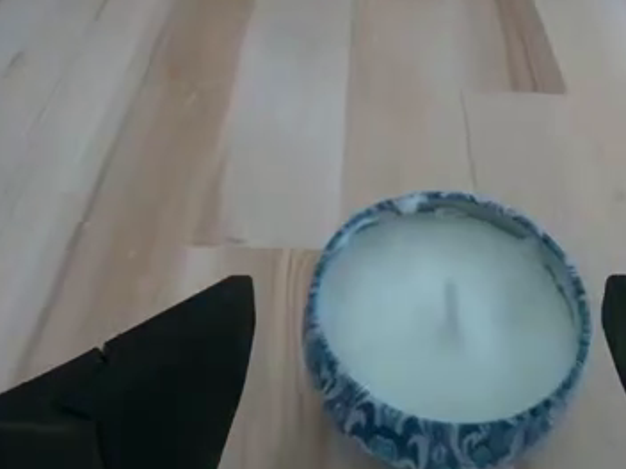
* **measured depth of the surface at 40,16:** 27.9 centimetres
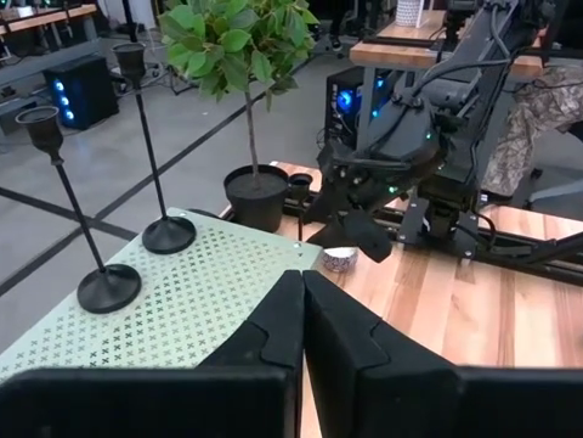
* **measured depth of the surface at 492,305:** 64.0 centimetres
